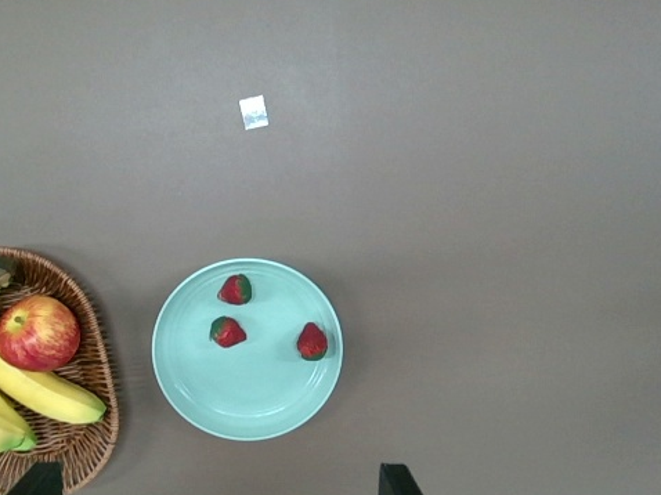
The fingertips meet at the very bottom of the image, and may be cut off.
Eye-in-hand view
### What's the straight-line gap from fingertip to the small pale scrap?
17.1 in

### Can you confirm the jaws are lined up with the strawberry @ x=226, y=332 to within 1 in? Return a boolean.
false

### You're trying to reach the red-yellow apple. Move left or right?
left

